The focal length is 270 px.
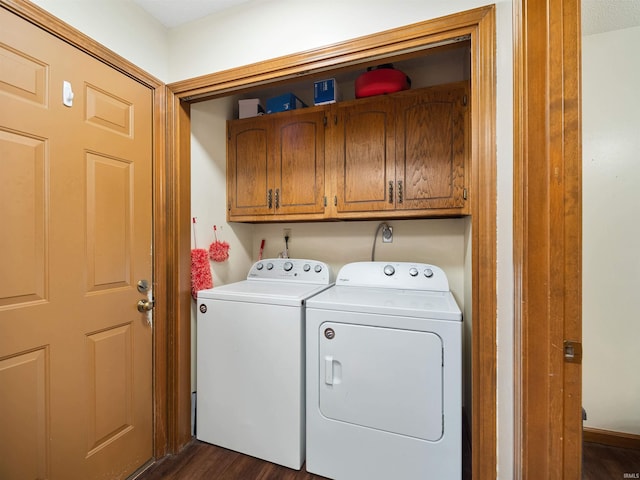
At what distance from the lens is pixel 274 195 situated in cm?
203

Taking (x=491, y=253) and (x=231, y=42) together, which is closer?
(x=491, y=253)

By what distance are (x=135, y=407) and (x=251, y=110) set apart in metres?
2.05

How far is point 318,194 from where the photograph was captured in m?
1.93

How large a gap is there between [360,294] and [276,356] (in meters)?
0.60

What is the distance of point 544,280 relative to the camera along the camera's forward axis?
0.82 m

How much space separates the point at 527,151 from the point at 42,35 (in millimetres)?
1818

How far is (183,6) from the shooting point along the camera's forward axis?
4.74ft

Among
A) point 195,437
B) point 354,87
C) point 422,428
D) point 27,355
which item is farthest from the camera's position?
point 354,87

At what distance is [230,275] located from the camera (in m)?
2.14

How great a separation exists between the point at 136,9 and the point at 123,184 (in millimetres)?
918

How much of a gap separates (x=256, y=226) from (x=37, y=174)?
1.51m

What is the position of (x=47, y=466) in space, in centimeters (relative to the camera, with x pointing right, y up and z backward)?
(-109, -90, -110)

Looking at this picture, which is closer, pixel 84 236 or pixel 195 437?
pixel 84 236

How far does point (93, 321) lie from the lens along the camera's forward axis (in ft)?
4.11

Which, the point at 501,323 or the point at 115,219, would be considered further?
the point at 115,219

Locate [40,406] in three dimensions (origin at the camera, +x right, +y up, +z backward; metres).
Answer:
(-1.10, -0.65, -1.08)

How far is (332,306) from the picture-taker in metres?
1.44

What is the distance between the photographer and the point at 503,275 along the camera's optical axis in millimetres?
1038

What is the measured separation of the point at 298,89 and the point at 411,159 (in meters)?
1.24

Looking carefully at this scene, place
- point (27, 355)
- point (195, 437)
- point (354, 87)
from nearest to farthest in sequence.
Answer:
1. point (27, 355)
2. point (195, 437)
3. point (354, 87)

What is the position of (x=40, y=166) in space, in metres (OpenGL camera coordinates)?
(-1.09, 0.29, -1.07)

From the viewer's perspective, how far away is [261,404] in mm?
1542
